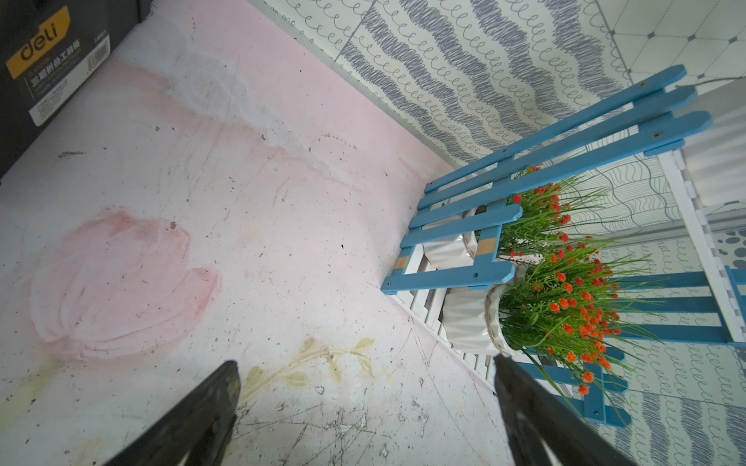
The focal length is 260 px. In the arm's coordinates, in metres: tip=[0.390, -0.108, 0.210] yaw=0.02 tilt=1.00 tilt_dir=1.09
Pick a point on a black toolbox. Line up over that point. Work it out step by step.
Black toolbox: pixel (58, 36)
Going straight down, the gripper lands at: (242, 350)
Offset right in the picture ≈ -0.150 m
Offset up in the picture ≈ 0.174 m
Picture right, in the arm's axes = (cos(yaw), sin(yaw)) = (cos(0.02), sin(0.02)) = (1.000, 0.020)
Picture up, in the arm's axes = (-sin(yaw), cos(yaw)) = (-0.020, 1.000)
Move = offset right × picture right + offset up × picture up = -0.150 × (1.000, 0.020) + 0.174 × (-0.020, 1.000) = (-0.153, 0.171) m
Goal = tip + move = (0.390, -0.108) + (-0.153, 0.171) = (0.237, 0.063) m
Length of the move = √((-0.153)² + 0.171²) = 0.229 m
Lined up to begin with (within 0.02 m)? 0.229 ≥ 0.02, so no
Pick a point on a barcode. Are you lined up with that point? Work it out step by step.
Barcode: pixel (102, 52)
Going straight down, the gripper lands at: (242, 350)
Offset right in the picture ≈ -0.146 m
Offset up in the picture ≈ 0.212 m
Picture right, in the arm's axes = (cos(yaw), sin(yaw)) = (cos(0.02), sin(0.02)) = (1.000, 0.020)
Picture up, in the arm's axes = (-sin(yaw), cos(yaw)) = (-0.020, 1.000)
Move = offset right × picture right + offset up × picture up = -0.146 × (1.000, 0.020) + 0.212 × (-0.020, 1.000) = (-0.150, 0.209) m
Goal = tip + move = (0.390, -0.108) + (-0.150, 0.209) = (0.240, 0.101) m
Length of the move = √((-0.150)² + 0.209²) = 0.257 m
Lined up (within 0.02 m)? 0.257 ≥ 0.02, so no
